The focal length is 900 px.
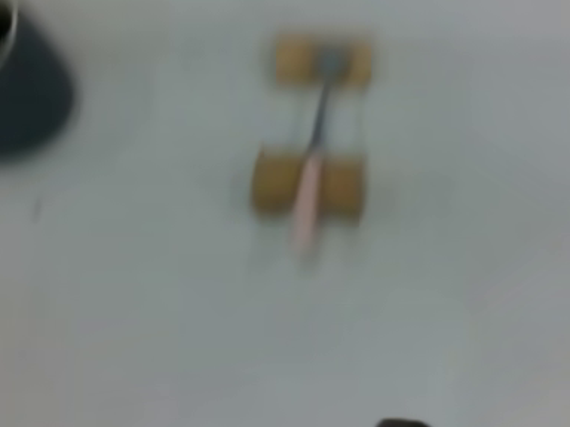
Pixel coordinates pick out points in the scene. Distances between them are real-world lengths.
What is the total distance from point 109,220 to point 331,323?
0.145 m

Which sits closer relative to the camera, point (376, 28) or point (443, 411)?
point (443, 411)

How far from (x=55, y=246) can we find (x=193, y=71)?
0.142 metres

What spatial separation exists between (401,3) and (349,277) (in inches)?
7.62

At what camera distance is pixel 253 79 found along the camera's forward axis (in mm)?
567

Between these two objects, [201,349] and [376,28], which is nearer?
[201,349]

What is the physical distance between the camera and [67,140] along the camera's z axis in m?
0.553

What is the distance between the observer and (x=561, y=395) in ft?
1.538

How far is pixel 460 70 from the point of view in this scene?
0.561 m

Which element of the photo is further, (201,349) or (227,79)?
(227,79)

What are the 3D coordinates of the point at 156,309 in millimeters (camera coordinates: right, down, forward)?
(-72, 54, 502)

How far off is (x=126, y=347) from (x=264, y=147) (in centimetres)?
14.6

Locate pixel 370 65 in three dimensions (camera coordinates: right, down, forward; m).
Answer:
(0.052, -0.090, 0.556)

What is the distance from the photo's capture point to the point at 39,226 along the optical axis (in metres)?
0.528

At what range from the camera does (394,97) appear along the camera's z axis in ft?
1.821

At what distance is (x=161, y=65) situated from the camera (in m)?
0.575

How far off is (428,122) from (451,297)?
0.112 m

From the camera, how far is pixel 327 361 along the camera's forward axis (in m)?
0.483

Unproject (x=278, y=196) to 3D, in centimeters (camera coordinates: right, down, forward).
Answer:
(-0.4, -1.0, 50.3)

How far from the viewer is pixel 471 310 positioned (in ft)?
1.612

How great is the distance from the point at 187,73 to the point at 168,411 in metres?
0.216
